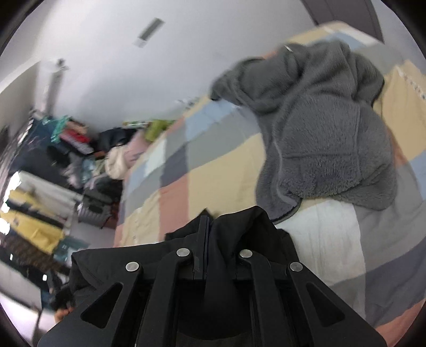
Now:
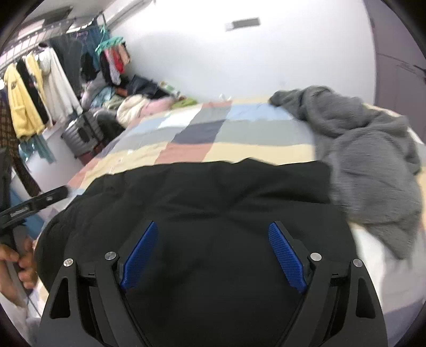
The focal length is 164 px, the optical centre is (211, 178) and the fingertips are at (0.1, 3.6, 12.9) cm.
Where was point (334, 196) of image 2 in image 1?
[284, 190]
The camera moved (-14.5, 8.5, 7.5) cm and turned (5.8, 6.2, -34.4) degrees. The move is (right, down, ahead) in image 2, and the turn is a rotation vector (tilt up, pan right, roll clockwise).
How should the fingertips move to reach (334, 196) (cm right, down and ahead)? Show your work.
Same point in image 1: (284, 190)
Lens distortion: too large to triangulate
Estimated depth ≈ 22.0 cm
Right of the camera ≈ 21.0 cm
Down from the camera ≈ 3.1 cm
Offset = (right, down, depth) - fingertips = (21.0, 3.1, 22.0) - (0.1, 3.6, 12.9) = (20.9, -0.5, 9.1) cm
Between the fingers? no
